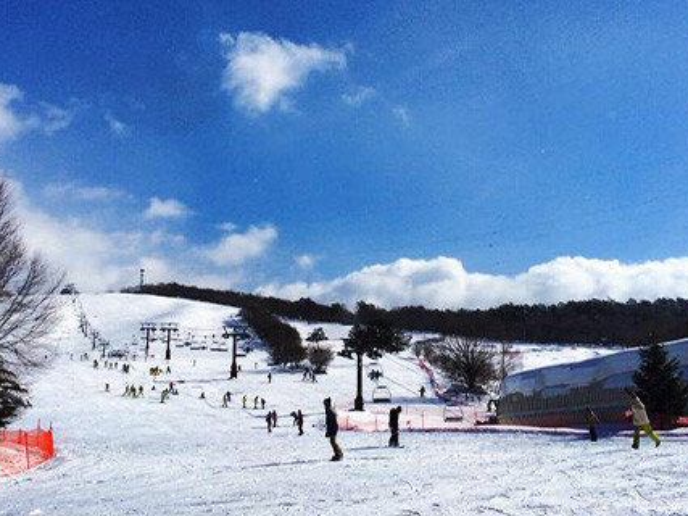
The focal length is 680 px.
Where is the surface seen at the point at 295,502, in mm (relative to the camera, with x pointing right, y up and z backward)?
(-661, -3348, -9385)

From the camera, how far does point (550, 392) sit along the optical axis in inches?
1885

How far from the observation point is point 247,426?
128 feet

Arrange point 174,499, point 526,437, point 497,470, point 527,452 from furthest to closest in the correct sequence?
point 526,437, point 527,452, point 497,470, point 174,499

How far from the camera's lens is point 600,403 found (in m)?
42.7

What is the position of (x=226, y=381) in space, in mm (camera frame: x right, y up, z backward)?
(-12011, -12607, -69980)

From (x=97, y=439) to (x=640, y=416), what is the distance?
22964 millimetres

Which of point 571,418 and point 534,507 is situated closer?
point 534,507

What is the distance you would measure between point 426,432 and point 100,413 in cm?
2316

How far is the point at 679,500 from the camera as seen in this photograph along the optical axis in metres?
8.55

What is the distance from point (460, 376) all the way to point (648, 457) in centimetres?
6507

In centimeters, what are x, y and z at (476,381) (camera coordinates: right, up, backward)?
(1514, -1413, -7832)

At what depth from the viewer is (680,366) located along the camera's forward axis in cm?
3746

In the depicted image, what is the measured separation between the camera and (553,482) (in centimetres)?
1072

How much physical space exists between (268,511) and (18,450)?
45.0ft

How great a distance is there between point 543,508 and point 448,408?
52603 mm

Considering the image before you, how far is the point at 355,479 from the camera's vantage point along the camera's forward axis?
11.8 m

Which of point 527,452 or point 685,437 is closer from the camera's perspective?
point 527,452

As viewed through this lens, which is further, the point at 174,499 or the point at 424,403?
the point at 424,403

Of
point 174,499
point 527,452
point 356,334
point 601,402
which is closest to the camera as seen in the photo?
point 174,499

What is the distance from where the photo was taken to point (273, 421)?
3911 centimetres

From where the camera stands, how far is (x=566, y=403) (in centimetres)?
4591

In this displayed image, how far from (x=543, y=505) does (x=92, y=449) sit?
68.3 feet
